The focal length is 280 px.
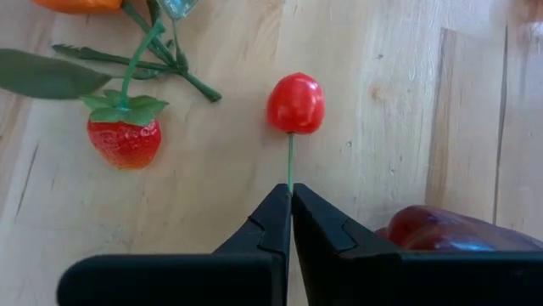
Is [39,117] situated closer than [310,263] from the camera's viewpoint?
No

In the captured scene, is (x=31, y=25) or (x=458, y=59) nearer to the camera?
(x=31, y=25)

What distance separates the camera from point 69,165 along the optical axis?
10.6cm

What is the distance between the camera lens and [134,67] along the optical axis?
4.19 inches

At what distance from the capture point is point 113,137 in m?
0.095

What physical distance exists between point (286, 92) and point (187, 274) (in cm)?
8.6

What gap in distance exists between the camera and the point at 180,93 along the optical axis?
11.7 centimetres

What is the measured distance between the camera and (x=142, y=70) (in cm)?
11.3

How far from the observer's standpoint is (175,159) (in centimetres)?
11.4

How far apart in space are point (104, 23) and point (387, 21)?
0.132 metres

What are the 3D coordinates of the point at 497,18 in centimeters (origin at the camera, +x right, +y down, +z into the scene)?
(13.1, -7.7, 15.8)

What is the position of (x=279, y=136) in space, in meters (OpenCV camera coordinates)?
(0.004, -0.007, 0.125)

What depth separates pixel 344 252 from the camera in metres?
0.058

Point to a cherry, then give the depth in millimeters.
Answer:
[295,103], 109 millimeters

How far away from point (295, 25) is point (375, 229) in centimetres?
10.4

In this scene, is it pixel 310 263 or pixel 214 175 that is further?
pixel 214 175

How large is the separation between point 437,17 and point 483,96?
1.98 inches

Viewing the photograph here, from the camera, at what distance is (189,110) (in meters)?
0.117
